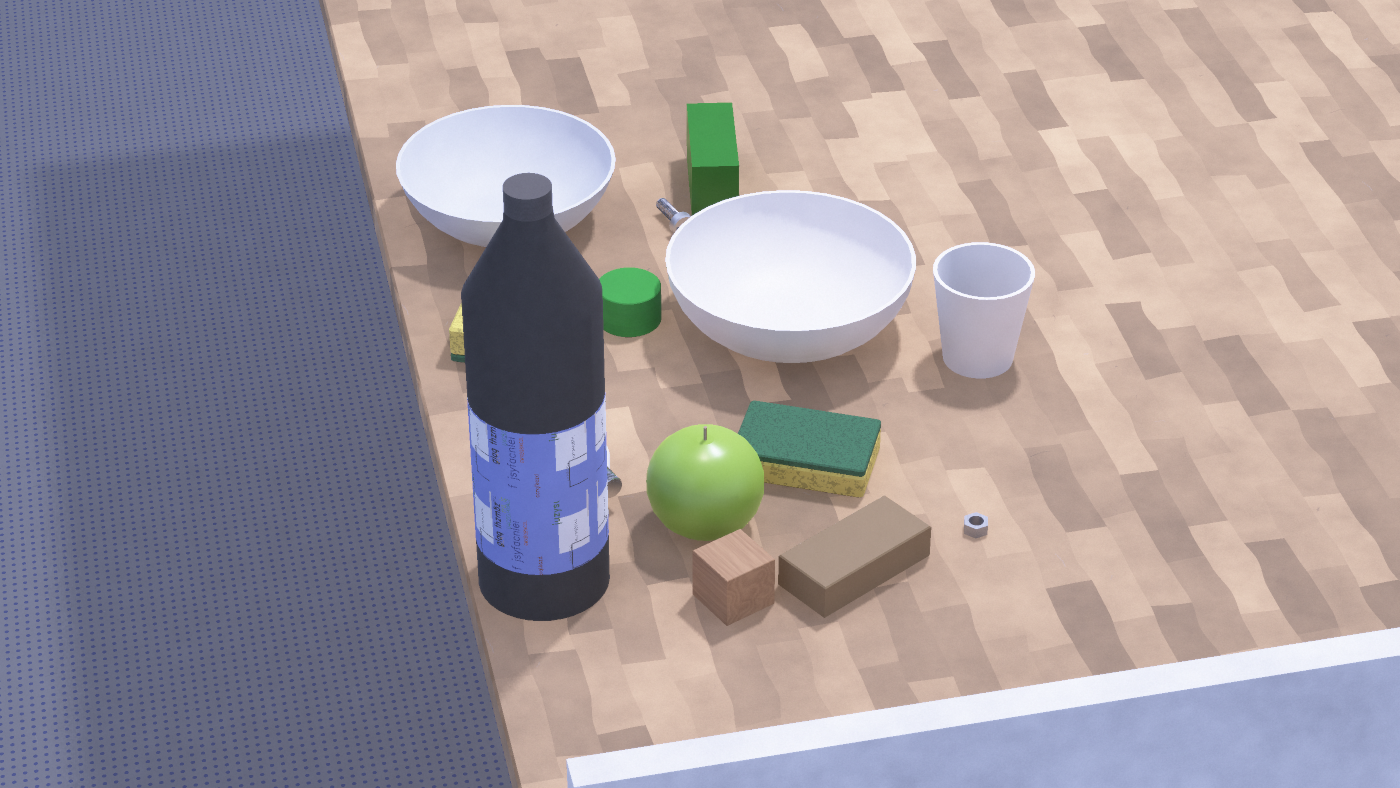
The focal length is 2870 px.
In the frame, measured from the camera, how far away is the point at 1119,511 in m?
1.981

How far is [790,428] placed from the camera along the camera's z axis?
2015mm

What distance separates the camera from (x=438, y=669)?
9.460 feet

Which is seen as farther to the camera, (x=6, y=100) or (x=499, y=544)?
(x=6, y=100)

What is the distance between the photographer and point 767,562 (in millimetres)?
1878

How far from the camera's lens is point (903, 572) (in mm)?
1929

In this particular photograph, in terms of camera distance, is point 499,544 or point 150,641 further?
point 150,641

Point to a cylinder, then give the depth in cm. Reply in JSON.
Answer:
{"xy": [631, 302], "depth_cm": 212.8}

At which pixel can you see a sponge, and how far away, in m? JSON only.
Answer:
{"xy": [813, 447], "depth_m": 1.998}

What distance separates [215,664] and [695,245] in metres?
0.948

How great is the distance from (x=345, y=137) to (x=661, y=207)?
4.923 ft

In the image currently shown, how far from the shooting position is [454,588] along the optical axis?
298.3 centimetres

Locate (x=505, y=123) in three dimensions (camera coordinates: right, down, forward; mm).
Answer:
(-156, -218, 2311)

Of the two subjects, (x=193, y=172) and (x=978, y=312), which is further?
(x=193, y=172)

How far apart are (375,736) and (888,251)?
0.904 metres

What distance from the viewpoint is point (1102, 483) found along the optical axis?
2.006 meters

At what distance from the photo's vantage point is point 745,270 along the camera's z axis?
219.2 centimetres

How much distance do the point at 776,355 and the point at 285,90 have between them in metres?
1.857

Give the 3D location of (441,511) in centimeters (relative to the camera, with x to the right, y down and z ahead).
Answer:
(-27.8, 12.6, 308.4)
